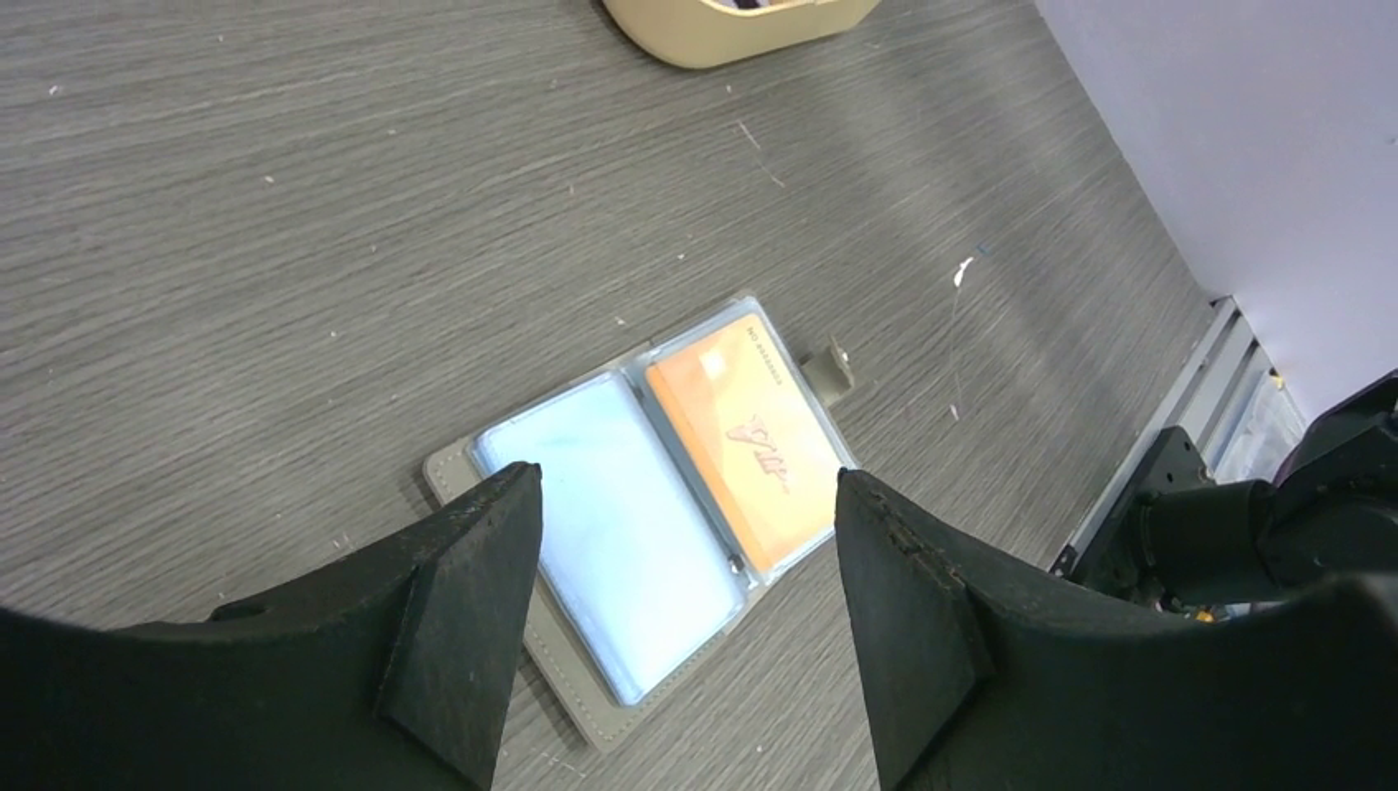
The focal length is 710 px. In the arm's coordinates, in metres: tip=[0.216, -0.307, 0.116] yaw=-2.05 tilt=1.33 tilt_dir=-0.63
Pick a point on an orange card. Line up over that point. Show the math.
Orange card: pixel (750, 439)
Going straight down, the gripper lands at: (530, 563)
Error right in the image ≈ 0.072 m
Error up in the image ≈ 0.050 m
Image right, in the arm's axes = (cos(yaw), sin(yaw)) = (cos(-2.05), sin(-2.05)) = (-0.461, -0.887)
Image up, in the arm's axes = (-sin(yaw), cos(yaw)) = (0.887, -0.461)
Move = error right × image right + error up × image up = 0.072 × (-0.461, -0.887) + 0.050 × (0.887, -0.461) = (0.011, -0.087) m
Goal = tip + move = (0.216, -0.307) + (0.011, -0.087) = (0.227, -0.394) m
Distance to move = √(0.011² + (-0.087)²) = 0.088 m
Lined up to begin with (within 0.02 m)? 0.088 ≥ 0.02, so no
